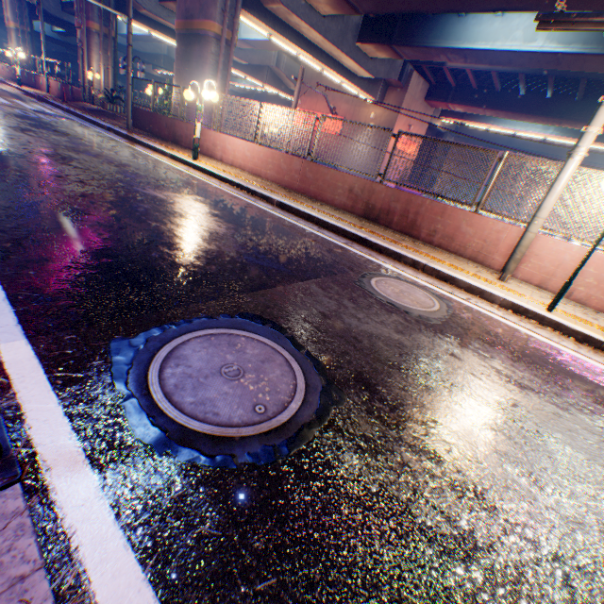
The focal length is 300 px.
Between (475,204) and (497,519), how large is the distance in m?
6.76

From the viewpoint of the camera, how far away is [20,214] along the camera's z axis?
3.46 metres

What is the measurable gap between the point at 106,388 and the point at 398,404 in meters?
1.93

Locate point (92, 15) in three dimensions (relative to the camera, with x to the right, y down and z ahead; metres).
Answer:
(-13.93, -19.09, 20.12)

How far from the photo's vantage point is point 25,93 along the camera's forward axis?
20531 mm

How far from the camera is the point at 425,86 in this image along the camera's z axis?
2600cm

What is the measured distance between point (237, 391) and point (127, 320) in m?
1.06

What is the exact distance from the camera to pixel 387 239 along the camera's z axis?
6.82m

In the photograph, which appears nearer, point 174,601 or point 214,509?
point 174,601

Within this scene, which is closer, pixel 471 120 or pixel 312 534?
pixel 312 534

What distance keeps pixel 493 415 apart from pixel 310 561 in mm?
1928

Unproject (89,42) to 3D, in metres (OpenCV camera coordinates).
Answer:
(-14.85, -18.08, 21.08)

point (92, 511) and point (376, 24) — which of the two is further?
point (376, 24)

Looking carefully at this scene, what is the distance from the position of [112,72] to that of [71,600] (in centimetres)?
3031

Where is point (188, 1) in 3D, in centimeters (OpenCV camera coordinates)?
(-518, -1369, 1375)

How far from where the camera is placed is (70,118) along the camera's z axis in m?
14.2

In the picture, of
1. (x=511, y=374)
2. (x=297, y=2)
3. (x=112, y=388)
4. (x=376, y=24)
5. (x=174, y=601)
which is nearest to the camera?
(x=174, y=601)

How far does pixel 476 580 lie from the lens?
134cm

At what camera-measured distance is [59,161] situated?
20.2 feet

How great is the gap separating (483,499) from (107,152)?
432 inches

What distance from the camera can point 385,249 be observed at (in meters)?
6.14

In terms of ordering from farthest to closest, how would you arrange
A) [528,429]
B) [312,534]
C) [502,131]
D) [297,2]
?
[502,131], [297,2], [528,429], [312,534]

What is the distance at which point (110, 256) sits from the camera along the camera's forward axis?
124 inches
